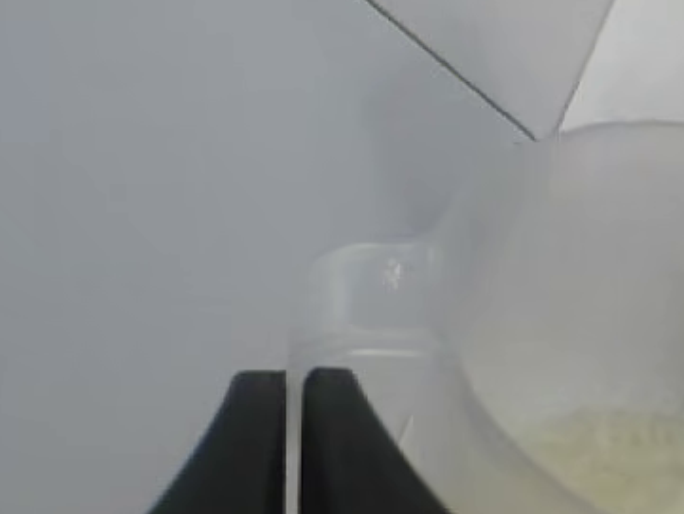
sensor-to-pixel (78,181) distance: 39 cm
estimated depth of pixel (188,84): 42 cm
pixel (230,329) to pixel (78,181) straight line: 10 cm
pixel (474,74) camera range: 52 cm
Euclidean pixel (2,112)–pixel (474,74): 25 cm
